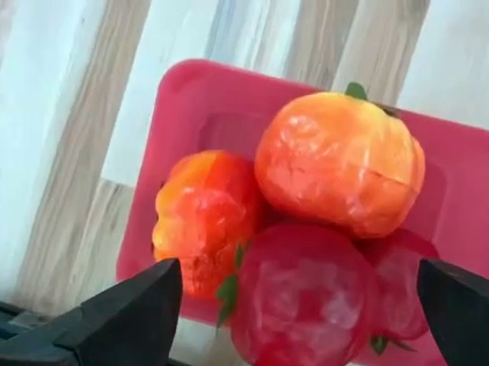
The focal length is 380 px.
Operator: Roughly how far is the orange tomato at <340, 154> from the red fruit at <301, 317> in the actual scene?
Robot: Roughly 6.8 cm
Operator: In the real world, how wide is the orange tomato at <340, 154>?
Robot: Roughly 7.4 cm
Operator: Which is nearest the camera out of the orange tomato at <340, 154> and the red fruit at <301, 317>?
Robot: The red fruit
